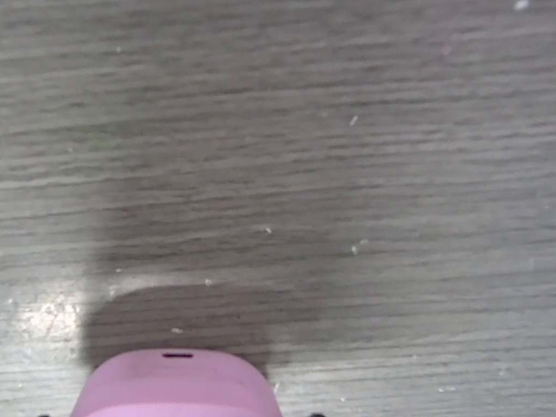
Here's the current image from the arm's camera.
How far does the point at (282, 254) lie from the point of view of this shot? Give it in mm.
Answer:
101 millimeters.
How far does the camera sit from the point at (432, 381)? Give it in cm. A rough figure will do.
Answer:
13 centimeters.
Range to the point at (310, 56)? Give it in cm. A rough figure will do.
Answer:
9 centimeters.
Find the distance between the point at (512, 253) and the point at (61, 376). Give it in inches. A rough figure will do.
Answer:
5 inches.
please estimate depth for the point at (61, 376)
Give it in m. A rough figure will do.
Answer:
0.10 meters.
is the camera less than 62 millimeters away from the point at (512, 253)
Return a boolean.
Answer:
False
